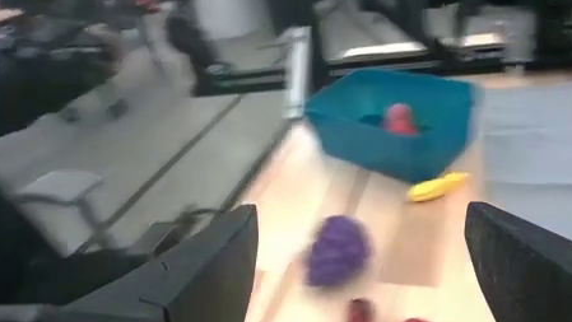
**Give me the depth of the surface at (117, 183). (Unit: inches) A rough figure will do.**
96 in

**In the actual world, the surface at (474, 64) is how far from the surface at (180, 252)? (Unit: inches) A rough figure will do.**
24 in

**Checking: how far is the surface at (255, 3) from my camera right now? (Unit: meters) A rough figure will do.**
3.60 m

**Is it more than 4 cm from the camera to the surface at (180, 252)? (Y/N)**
Y

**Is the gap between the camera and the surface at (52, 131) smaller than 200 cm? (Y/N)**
N

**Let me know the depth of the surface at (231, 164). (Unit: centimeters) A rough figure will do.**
230 cm

